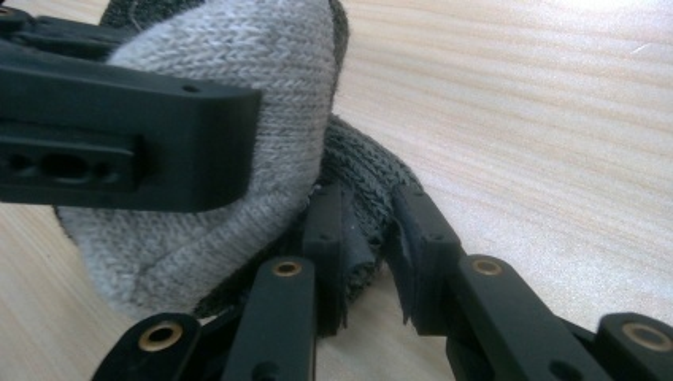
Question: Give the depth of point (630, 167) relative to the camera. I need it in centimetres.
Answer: 11.9 cm from the camera.

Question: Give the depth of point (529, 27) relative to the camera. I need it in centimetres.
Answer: 14.8 cm from the camera.

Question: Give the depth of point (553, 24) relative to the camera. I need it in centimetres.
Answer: 14.5 cm from the camera.

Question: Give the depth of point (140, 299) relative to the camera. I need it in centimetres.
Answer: 9.6 cm from the camera.

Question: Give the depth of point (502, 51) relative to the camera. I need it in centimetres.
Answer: 14.9 cm from the camera.

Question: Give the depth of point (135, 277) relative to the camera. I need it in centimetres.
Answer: 9.3 cm from the camera.

